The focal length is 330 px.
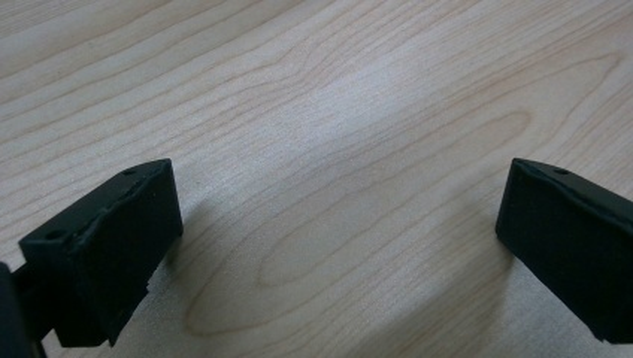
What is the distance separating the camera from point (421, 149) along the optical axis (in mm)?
108

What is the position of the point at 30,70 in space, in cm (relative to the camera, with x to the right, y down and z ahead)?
(-10.4, -3.9, 11.7)

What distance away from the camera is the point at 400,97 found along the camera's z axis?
0.115 meters

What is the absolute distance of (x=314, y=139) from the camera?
109 millimetres

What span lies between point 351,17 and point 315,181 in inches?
2.78

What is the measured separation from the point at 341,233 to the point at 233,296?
36mm

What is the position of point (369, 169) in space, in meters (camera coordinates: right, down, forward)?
(0.017, -0.003, 0.106)

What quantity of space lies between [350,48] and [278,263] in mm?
83

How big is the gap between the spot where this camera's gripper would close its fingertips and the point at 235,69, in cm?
5.8

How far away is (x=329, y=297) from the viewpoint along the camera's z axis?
0.304ft

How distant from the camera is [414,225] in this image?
99 millimetres

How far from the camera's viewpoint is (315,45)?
0.123 meters

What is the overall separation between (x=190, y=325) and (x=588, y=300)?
94mm

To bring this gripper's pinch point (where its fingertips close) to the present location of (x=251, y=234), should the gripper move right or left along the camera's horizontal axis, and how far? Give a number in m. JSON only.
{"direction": "left", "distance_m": 0.030}

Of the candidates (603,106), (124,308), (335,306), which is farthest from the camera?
(603,106)

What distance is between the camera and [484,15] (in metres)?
0.129

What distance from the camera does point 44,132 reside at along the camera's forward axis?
109 millimetres

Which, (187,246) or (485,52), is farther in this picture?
(485,52)

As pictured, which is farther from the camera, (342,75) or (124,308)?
(342,75)

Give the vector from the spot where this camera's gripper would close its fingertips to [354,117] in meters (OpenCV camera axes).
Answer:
(0.003, -0.023, 0.001)

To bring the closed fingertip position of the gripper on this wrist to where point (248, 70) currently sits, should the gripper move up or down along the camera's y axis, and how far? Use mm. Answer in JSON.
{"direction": "up", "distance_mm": 42}

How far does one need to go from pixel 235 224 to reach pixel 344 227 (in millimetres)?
33

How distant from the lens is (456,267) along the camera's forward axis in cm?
9.5

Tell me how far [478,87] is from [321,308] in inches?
3.70

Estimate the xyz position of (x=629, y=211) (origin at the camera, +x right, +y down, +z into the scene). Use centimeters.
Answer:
(5.7, 0.6, 5.9)

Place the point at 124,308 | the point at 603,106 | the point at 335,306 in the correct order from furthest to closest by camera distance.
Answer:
the point at 603,106 → the point at 335,306 → the point at 124,308
